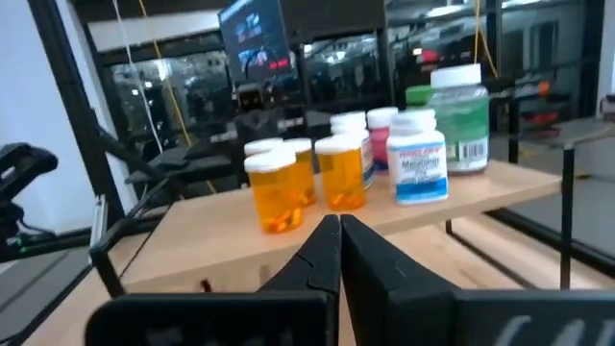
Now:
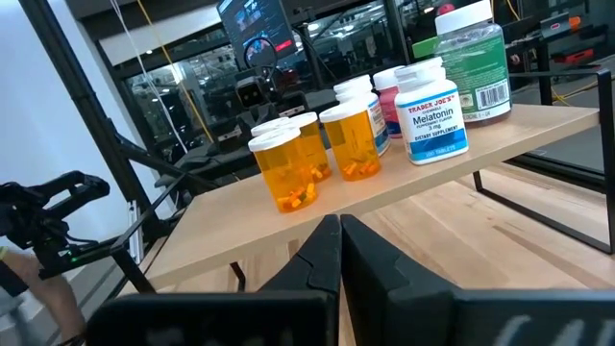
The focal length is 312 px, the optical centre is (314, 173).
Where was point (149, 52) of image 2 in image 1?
[139, 44]
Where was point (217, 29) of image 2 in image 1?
[213, 34]
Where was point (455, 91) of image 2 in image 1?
[443, 143]
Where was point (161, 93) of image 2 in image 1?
[145, 87]
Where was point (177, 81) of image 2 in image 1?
[162, 77]
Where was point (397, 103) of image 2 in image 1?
[389, 145]
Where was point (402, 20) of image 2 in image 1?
[391, 57]
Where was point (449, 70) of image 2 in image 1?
[439, 122]
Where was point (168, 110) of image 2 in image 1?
[148, 104]
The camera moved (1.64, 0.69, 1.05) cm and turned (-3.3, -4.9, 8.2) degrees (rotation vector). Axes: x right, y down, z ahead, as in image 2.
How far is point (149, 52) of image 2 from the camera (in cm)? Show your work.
Same point in image 1: (139, 44)
Lens distortion: small
With the camera's turn undone = (139, 44) rotated by (3.3, 4.9, -8.2) degrees = (152, 53)
Disparity in x = 152 - 149 = 3 px, too small to triangulate
Depth by eye ≈ 325.7 cm
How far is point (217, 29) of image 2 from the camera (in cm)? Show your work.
Same point in image 1: (213, 34)
Lens distortion: small
With the camera's turn undone = (213, 34) rotated by (3.3, 4.9, -8.2) degrees = (220, 30)
Disparity in x = 220 - 217 = 3 px, too small to triangulate
Depth by eye ≈ 326.1 cm
